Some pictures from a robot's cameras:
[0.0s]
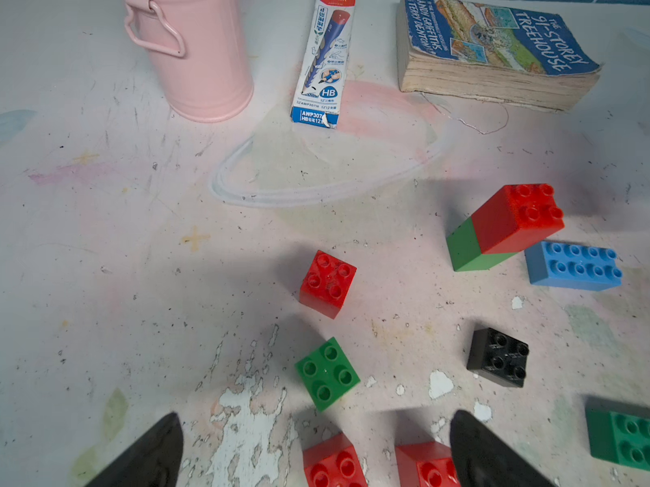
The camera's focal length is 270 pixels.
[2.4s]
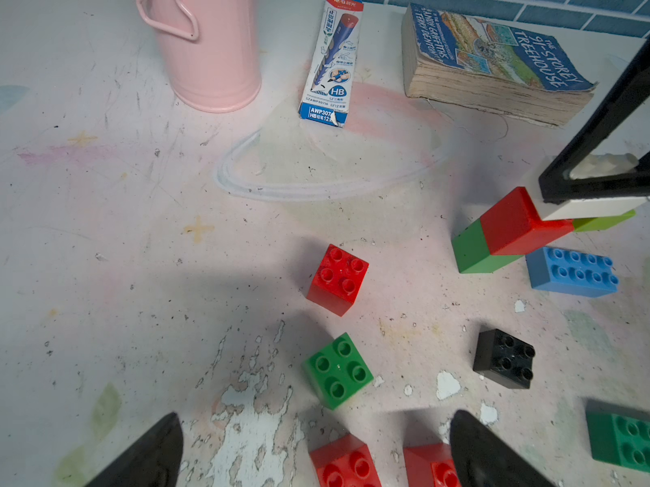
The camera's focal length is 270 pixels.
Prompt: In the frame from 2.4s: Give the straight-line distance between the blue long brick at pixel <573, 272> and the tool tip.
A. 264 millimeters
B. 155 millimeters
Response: A.

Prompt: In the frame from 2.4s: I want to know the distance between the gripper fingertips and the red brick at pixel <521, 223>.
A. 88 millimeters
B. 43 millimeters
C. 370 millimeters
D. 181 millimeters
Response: D.

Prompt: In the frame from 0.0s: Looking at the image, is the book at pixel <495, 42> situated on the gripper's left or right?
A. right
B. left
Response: A.

